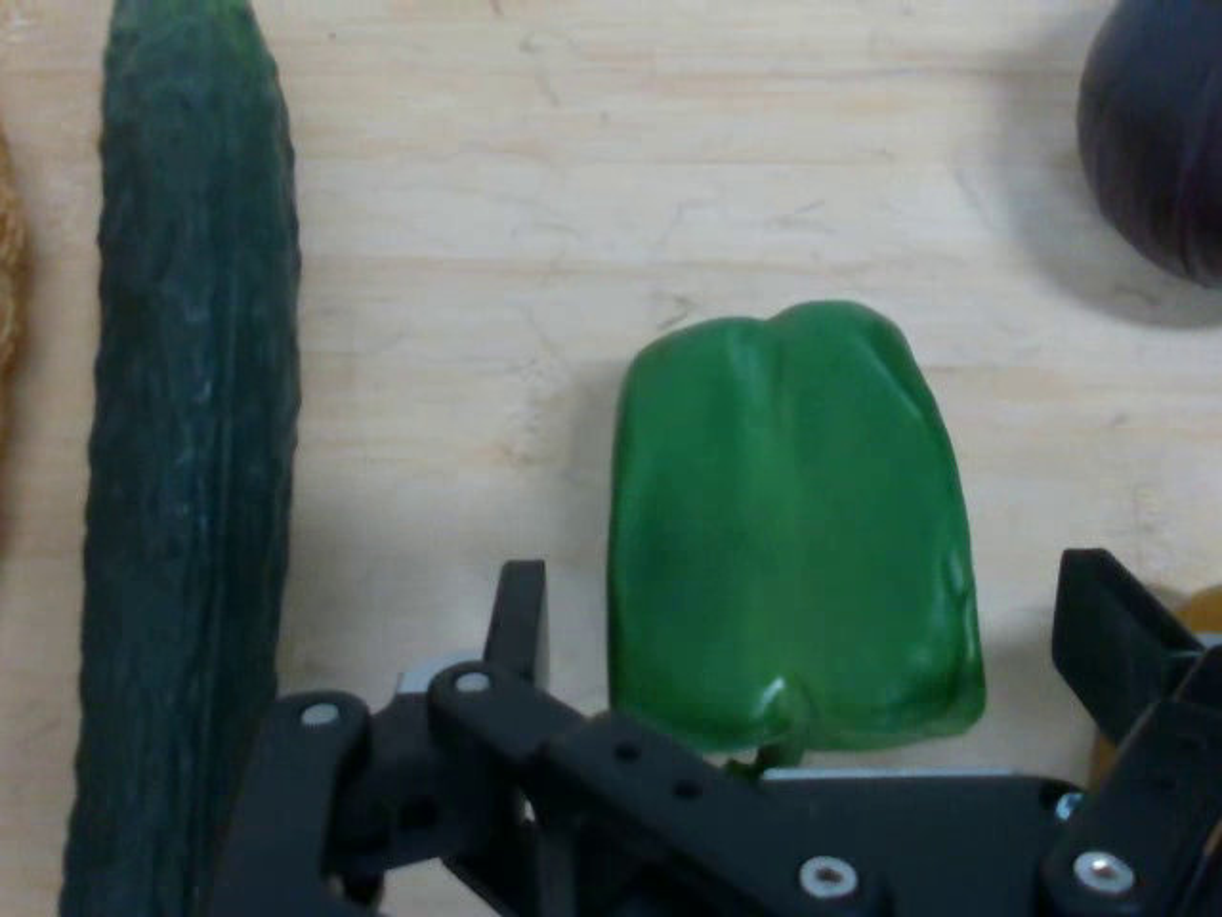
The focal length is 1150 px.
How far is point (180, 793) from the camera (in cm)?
20.3
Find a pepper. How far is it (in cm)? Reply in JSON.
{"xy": [791, 587], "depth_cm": 18.5}
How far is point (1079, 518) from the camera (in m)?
0.245
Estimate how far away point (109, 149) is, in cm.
23.8
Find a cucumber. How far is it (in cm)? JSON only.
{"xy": [193, 440], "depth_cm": 21.9}
